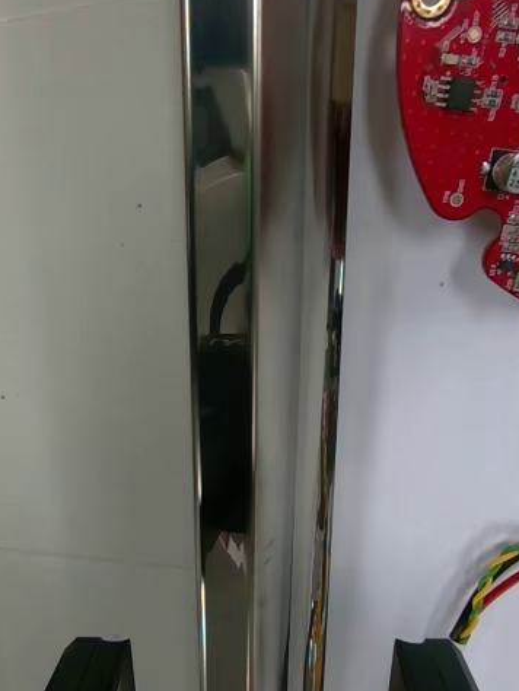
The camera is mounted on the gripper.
1. Looking at this photo, is point 496,594 farther from the camera than point 245,314? Write 1 for yes and 0 for no.
1
2. Less than 5 cm from the camera: is that where the white liner near 406,422 is? Write 1 for yes and 0 for no.
0
3. How far apart are point 503,387 and point 381,440 in real space, point to point?
3 cm
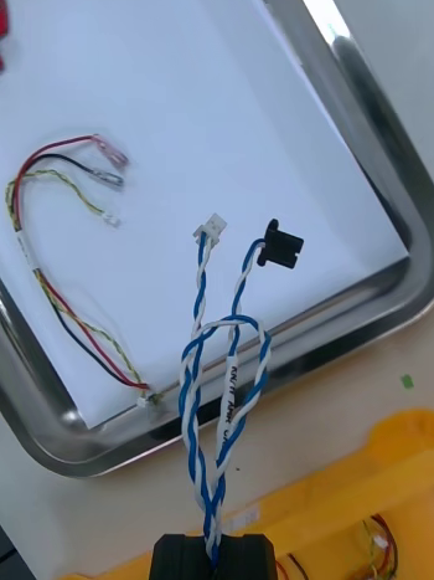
4. Looking at this photo, is the metal tray near 406,208 farther from the camera than point 320,444? Write 1 for yes and 0 for no.
0
5. Less than 50 cm from the camera: is that where point 148,95 is? Write 1 for yes and 0 for no.
1
6. How far apart are point 148,95 and the metal tray near 406,208 in real space, point to point?
15 cm
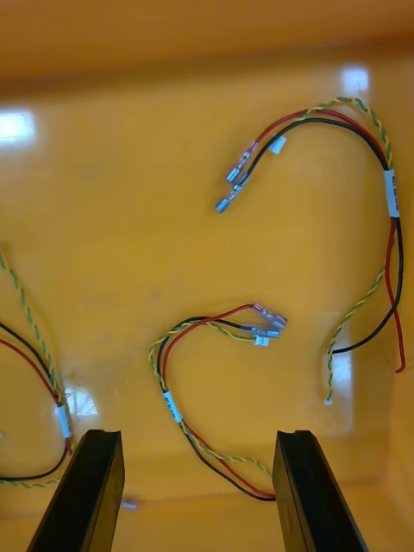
7. Less than 7.8 cm from the camera: is that where point 99,247 is? Write 1 for yes and 0 for no.
0
8. How far apart are point 135,346 and point 331,86 in real space, point to point?
17 cm
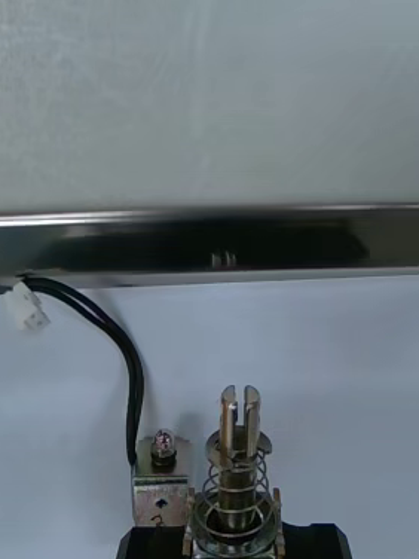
9. Less than 8 cm from the camera: is that where point 8,448 is? Write 1 for yes and 0 for no.
0
10. How far apart are point 88,546 and point 378,83 in real space, point to point?
14 cm
